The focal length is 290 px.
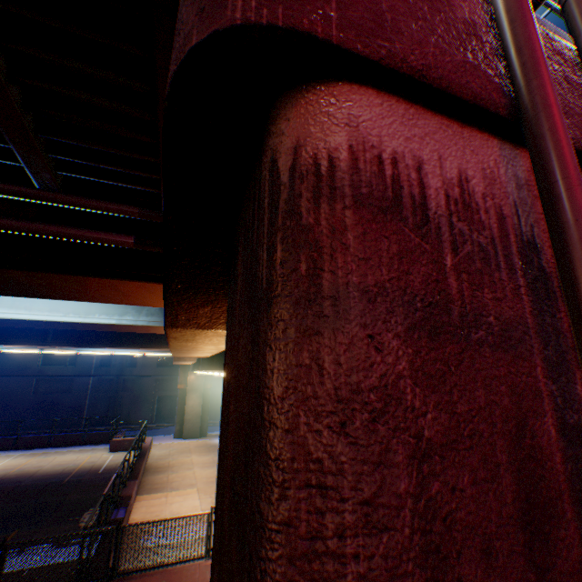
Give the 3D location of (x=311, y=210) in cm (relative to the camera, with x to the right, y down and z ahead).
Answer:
(9, -37, 133)

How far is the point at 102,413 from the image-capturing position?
36.1 metres

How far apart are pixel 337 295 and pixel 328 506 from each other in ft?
2.53

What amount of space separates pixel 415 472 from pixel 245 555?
0.77 meters

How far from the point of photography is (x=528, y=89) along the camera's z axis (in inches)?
70.1

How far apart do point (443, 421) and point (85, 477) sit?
2326cm

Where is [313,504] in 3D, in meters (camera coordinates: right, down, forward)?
(0.08, 0.75, 1.03)

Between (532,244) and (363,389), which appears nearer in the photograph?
(363,389)

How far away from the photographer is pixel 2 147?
4.17 m

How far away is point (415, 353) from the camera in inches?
48.9

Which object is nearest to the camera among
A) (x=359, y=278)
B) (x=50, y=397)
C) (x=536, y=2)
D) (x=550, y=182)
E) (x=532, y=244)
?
(x=359, y=278)

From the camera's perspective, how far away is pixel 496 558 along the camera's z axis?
1.14 metres

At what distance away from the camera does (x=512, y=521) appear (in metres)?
1.21

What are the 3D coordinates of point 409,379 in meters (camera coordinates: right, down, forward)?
(0.49, 0.37, 1.20)

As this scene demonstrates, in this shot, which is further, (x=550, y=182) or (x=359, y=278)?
(x=550, y=182)

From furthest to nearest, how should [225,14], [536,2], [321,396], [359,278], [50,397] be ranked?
1. [50,397]
2. [536,2]
3. [225,14]
4. [359,278]
5. [321,396]

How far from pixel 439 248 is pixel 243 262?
1.13 meters

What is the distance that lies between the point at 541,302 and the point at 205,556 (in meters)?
10.9

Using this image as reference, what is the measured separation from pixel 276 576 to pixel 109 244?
479 cm

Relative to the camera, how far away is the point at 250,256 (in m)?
1.67

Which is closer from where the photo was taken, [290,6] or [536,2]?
[290,6]

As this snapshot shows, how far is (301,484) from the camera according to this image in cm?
105

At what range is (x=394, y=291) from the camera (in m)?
1.29
